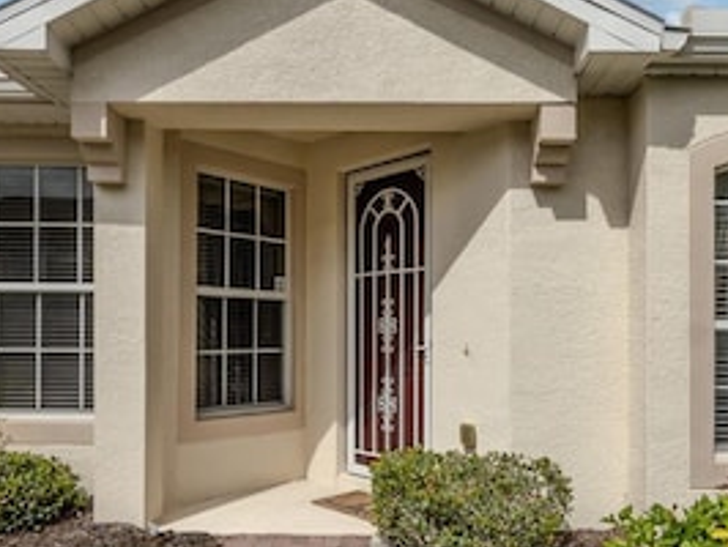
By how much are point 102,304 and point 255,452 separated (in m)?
2.49

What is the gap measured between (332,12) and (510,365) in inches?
132

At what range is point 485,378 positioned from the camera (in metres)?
7.14

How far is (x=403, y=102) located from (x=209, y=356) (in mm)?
3395

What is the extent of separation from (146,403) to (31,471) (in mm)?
1284

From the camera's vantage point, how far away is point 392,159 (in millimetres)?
8451

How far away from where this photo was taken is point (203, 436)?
803 cm

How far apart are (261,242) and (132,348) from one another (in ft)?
7.34

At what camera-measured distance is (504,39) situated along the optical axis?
6.66 metres

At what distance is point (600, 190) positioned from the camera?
278 inches

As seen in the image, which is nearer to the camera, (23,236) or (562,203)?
(562,203)

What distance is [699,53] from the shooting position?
640 centimetres

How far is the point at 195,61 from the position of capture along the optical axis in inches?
266

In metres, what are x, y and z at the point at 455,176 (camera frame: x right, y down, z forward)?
(0.89, -0.92, 7.65)

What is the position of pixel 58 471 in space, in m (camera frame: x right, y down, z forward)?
(-2.84, 1.86, 7.33)

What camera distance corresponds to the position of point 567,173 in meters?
7.02

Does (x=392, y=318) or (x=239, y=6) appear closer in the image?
(x=239, y=6)

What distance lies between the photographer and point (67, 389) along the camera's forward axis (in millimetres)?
8185

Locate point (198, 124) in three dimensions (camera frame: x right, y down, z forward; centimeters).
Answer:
(-148, -133, 723)

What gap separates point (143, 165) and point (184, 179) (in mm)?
836
